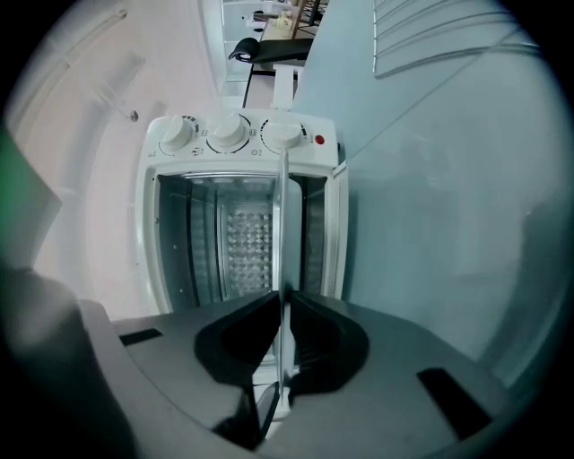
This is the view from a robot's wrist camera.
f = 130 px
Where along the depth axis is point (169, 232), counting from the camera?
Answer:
~15.1 centimeters
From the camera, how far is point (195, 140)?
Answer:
~11.7 centimeters
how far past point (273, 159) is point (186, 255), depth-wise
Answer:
~4.8 centimeters
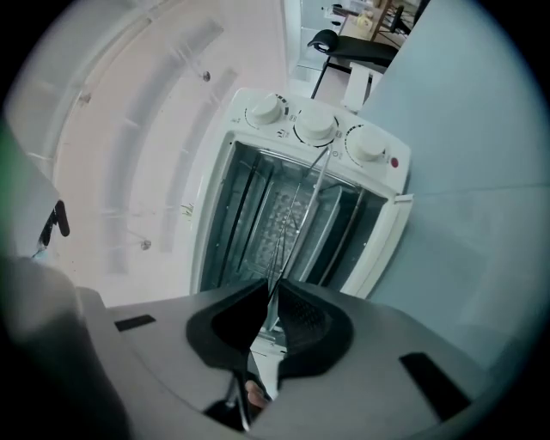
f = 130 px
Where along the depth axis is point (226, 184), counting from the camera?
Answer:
~17.3 centimeters
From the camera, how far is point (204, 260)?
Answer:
~18.8 centimeters
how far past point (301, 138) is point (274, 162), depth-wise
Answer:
~6.2 centimeters
